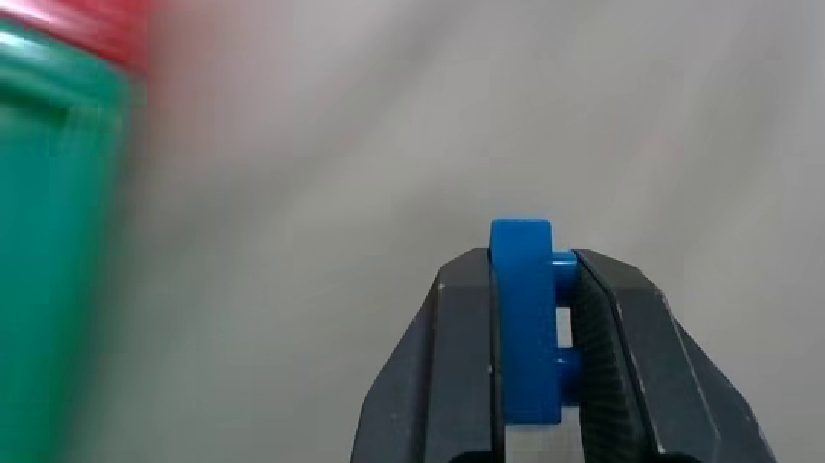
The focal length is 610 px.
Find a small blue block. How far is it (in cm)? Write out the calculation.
Pixel: (526, 321)
Opposite edges: (533, 218), (536, 424)
Size in pixels = sqrt((536 - 533)^2 + (424 - 218)^2) = 206 px
Physical size ≈ 3.1 cm
Depth = focal length * physical size / size in pixels = 610 * 3.1 / 206 = 9.2 cm
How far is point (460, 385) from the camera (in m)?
0.064
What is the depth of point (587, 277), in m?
0.087
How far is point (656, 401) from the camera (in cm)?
6.3
